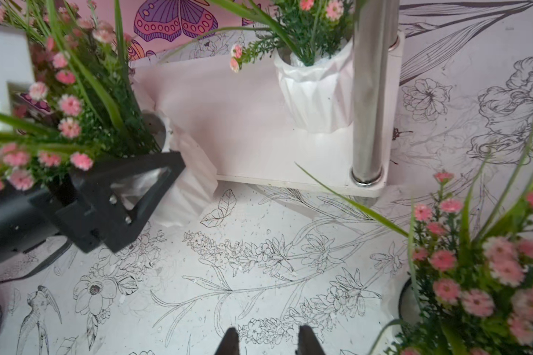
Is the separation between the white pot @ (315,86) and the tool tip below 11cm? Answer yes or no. No.
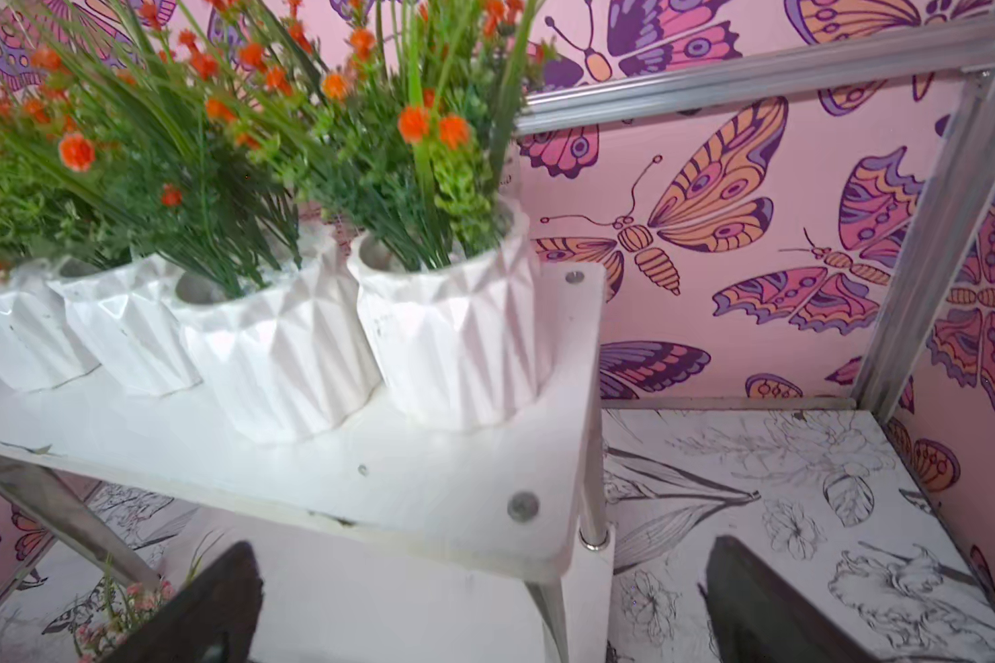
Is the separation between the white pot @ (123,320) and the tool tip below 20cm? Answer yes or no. No.
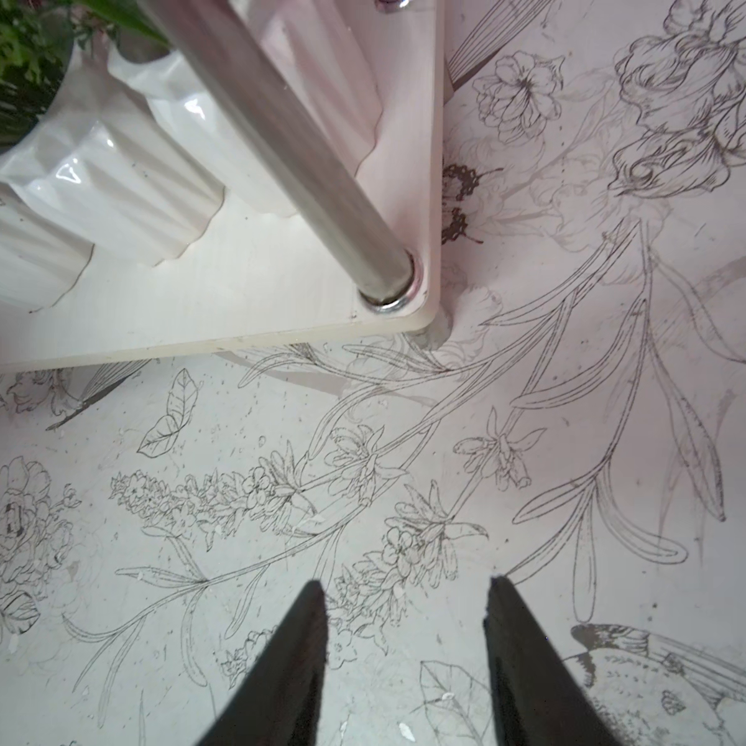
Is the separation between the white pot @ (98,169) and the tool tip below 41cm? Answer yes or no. Yes.
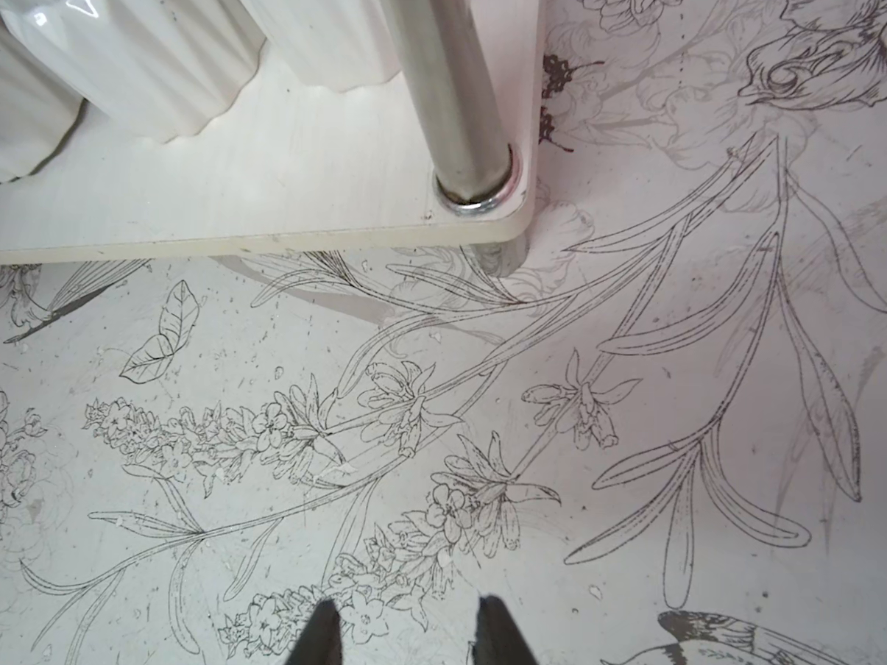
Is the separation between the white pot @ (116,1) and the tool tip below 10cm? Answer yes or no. No.
